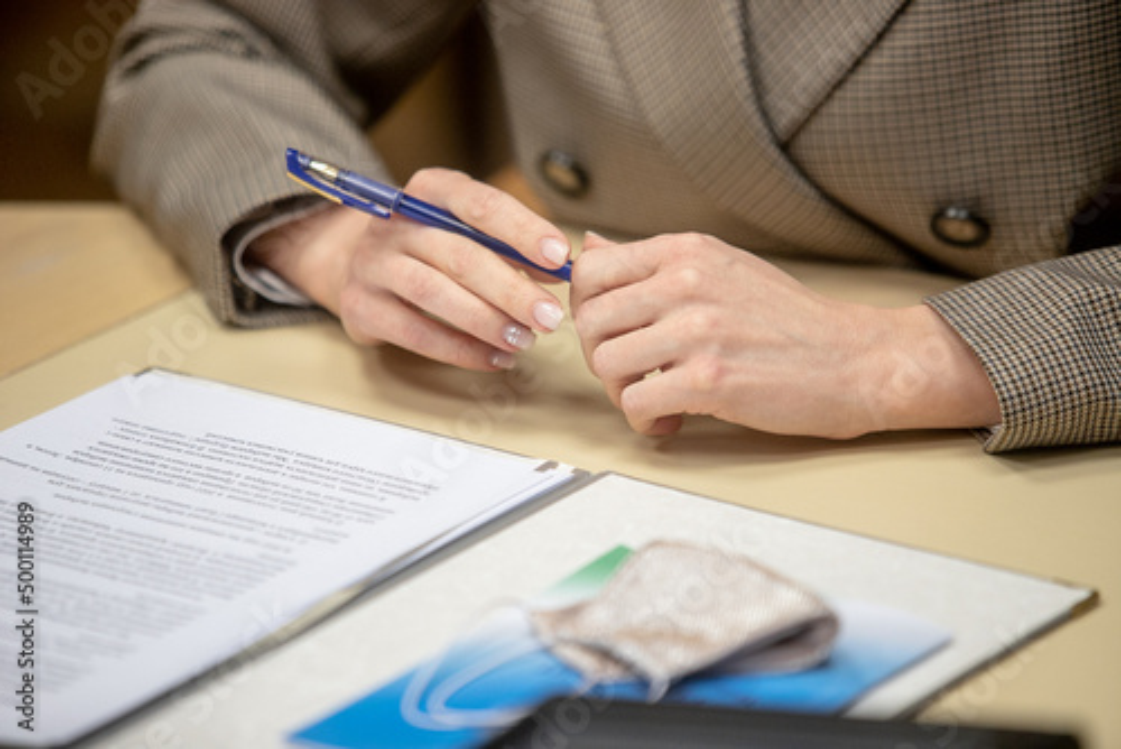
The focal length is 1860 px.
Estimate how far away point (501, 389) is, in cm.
72.2
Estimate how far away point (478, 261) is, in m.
0.705
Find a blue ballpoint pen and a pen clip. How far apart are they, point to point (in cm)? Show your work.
Blue ballpoint pen: at (395, 202), depth ≈ 72.7 cm
Pen clip: at (330, 187), depth ≈ 73.7 cm
Gap across the image ≈ 2.8 cm
Depth gap = 73.7 − 72.7 = 1.0 cm
Total distance = √(gap across the image² + depth gap²) = √(2.8² + 1.0²) = 3.0 cm
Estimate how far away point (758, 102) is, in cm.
77.8
